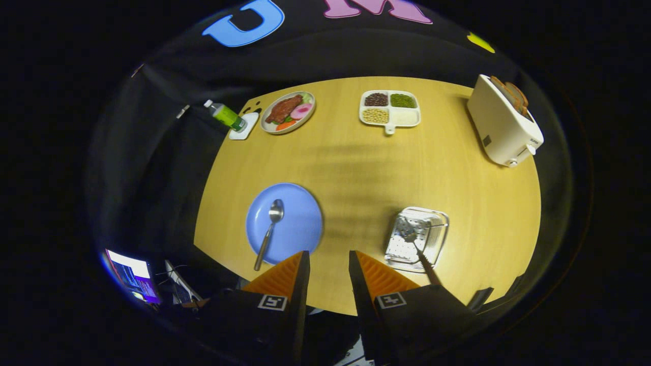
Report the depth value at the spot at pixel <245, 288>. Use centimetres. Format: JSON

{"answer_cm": 7.5}

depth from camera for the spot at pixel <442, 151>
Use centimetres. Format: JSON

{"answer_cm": 29.9}

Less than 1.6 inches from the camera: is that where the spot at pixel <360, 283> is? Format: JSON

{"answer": false}

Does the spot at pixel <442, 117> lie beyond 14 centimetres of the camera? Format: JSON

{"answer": true}

